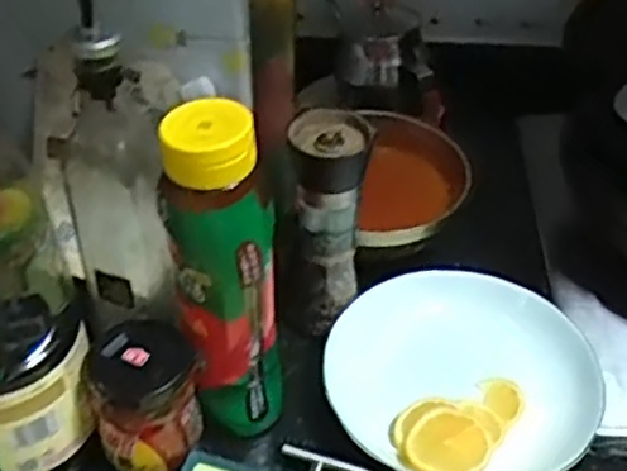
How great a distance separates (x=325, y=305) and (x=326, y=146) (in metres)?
0.142

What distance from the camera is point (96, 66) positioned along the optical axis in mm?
492

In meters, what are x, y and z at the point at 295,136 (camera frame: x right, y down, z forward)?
(-0.013, -0.069, 0.579)

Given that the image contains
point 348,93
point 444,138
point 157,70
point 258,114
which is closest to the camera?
point 258,114

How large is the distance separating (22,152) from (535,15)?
568 mm

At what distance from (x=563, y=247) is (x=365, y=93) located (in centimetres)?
26.5

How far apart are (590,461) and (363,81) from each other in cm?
42.6

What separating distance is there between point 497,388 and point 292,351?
164mm

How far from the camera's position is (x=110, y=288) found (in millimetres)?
581

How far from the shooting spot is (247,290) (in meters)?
0.499

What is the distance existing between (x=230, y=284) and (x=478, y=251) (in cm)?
36.7

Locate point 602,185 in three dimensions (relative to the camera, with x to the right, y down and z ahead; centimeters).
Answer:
(22.0, -3.8, 63.1)

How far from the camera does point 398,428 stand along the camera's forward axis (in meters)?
0.574

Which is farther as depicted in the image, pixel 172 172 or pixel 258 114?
pixel 258 114

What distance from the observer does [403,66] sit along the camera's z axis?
804 mm

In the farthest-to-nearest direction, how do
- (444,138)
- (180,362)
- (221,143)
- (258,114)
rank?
(444,138) → (258,114) → (180,362) → (221,143)

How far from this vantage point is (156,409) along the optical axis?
1.744ft

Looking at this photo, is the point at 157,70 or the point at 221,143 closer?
the point at 221,143

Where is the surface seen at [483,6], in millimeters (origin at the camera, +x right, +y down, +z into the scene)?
(189, -253, 919)

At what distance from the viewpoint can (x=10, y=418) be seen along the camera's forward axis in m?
0.504

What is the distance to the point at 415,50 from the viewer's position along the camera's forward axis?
806 millimetres

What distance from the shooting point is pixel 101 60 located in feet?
1.601
